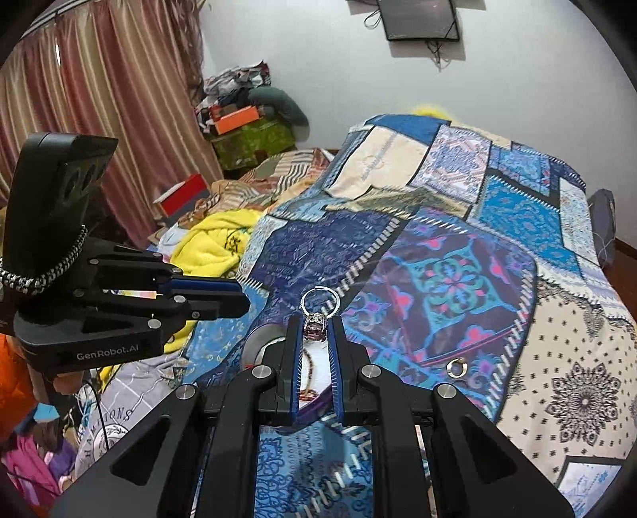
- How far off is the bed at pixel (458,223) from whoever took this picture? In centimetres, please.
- 30.1 centimeters.
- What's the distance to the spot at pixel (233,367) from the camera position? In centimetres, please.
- 24.9 centimeters.
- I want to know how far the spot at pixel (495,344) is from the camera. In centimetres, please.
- 18.7 centimeters.
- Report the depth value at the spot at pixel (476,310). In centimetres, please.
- 21.1 centimeters.
